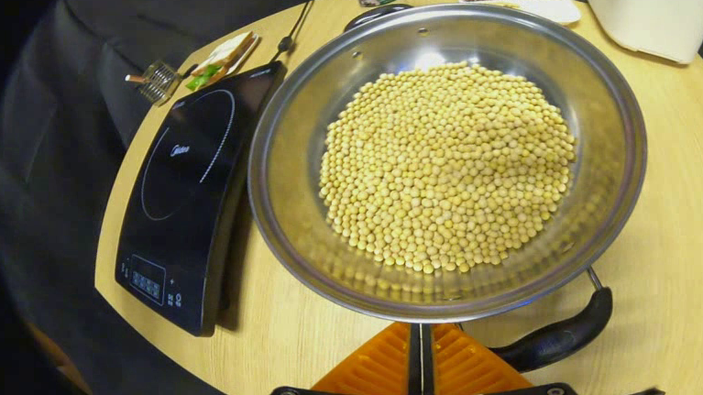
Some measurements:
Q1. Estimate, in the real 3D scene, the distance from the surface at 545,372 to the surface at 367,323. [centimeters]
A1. 13.2 cm

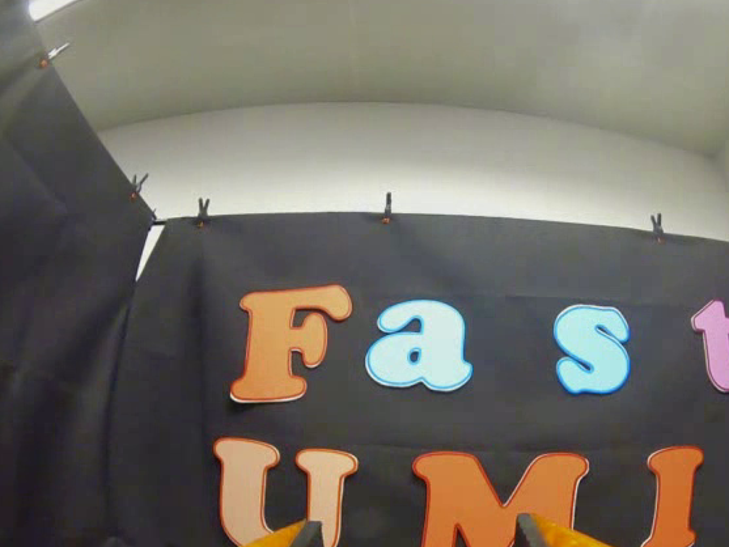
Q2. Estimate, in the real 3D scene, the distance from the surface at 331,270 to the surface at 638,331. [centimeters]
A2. 70.3 cm

